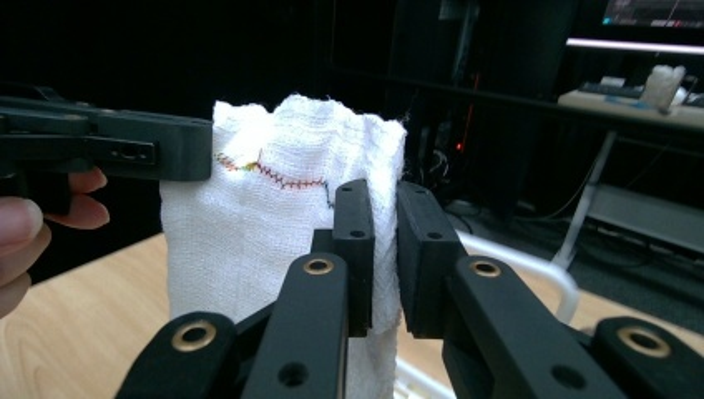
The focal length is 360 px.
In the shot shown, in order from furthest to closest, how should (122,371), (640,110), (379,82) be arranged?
(379,82) → (640,110) → (122,371)

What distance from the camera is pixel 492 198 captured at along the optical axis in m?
1.758

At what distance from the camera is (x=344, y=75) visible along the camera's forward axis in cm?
139.3

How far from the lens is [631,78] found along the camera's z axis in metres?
1.333

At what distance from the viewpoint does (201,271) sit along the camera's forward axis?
0.446 feet

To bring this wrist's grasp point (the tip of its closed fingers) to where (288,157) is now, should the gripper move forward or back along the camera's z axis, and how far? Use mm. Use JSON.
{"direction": "forward", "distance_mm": 23}

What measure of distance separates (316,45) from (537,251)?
1325 mm

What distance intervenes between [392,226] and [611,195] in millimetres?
1665

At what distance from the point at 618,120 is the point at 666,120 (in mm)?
112

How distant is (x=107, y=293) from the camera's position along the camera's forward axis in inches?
16.72

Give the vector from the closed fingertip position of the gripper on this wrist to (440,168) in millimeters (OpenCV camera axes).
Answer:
(470, -169, 1821)

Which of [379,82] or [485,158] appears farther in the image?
[485,158]

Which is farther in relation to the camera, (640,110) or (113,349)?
(640,110)

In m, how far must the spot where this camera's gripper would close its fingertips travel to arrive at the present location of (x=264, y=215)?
0.042

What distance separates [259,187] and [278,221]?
16 millimetres

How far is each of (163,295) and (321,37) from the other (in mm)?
1212

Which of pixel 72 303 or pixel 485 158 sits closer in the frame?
pixel 72 303

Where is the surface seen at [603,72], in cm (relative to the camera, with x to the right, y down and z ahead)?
(115.7, -58.2, 164.3)

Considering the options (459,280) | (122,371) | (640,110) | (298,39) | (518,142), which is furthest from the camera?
(518,142)

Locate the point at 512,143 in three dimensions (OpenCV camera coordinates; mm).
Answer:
(704, -242, 1577)

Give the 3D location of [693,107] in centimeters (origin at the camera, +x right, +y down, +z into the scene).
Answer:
(97.7, -26.3, 102.7)

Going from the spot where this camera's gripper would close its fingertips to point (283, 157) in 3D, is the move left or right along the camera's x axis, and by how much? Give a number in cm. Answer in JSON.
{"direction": "left", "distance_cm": 3.5}

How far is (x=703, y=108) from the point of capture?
99.8cm

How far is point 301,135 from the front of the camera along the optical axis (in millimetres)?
140

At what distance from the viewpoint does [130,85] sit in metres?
1.039

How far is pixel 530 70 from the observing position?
143.9 cm

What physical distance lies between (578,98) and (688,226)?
706 millimetres
